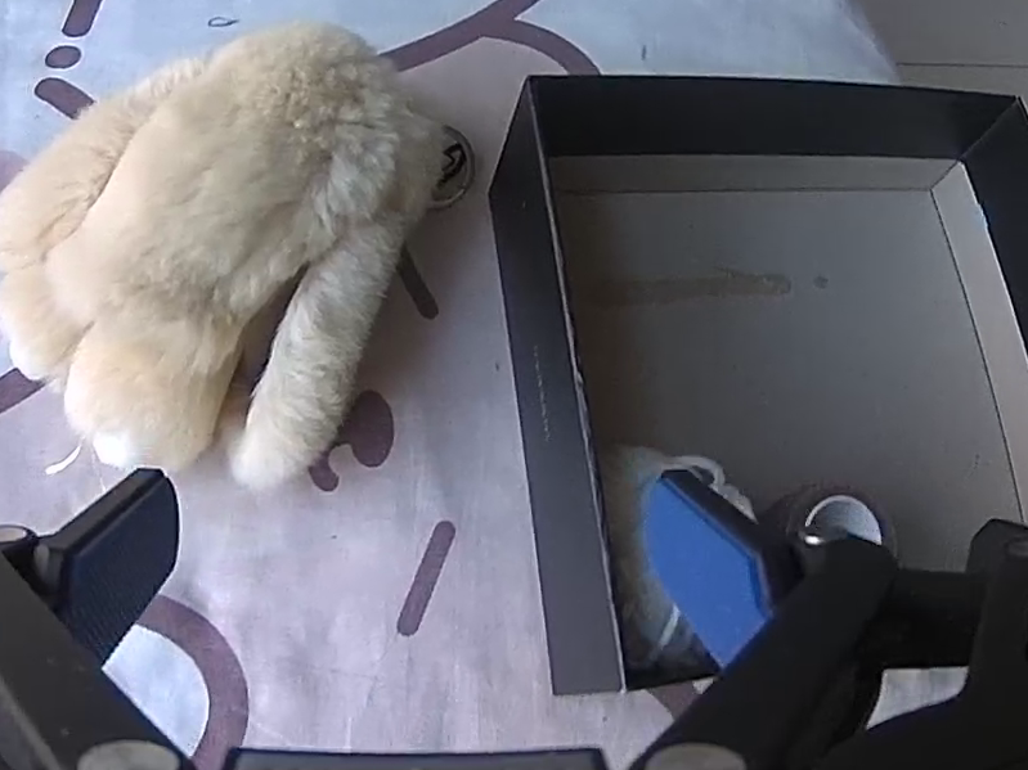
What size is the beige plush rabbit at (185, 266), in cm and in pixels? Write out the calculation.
True span ≈ 14.0 cm
Edge pixels: (108, 462), (281, 27)
Span in the image = sqrt((281 - 108)^2 + (462 - 27)^2) = 468 px
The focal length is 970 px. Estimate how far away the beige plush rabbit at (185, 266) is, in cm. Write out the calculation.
Depth = focal length * true span / span in the image = 970 * 14.0 / 468 = 29.0 cm
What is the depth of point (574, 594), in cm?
25.1
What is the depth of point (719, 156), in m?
0.33
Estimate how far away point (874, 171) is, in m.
0.35
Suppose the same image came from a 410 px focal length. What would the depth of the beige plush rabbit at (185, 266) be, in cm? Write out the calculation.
Depth = focal length * true span / span in the image = 410 * 14.0 / 468 = 12.3 cm
